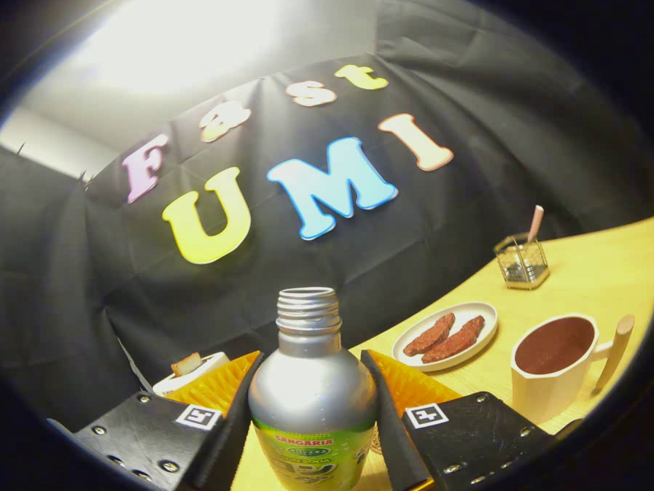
How far is the spot at x=320, y=217 from where the picture was taken (millimetres)? Tell me briefly.

About 688 millimetres.

So how far away from us is the spot at x=137, y=164 in this picture (millimetres)? Tell me briefly.

I'd say 767 millimetres.

I'd like the distance from the camera to the spot at x=138, y=320. Measure in millimetres. Tell me briefly.

I'd estimate 615 millimetres.

Is the spot at x=361, y=97 further back in the scene than the spot at x=135, y=224? Answer yes or no.

yes

The spot at x=338, y=179 — depth (millimetres)? Tell me briefly.

714 millimetres, roughly.

What's the distance to the spot at x=178, y=245 from the camera position (millimetres)? Tell me briefly.

Somewhere near 672 millimetres.

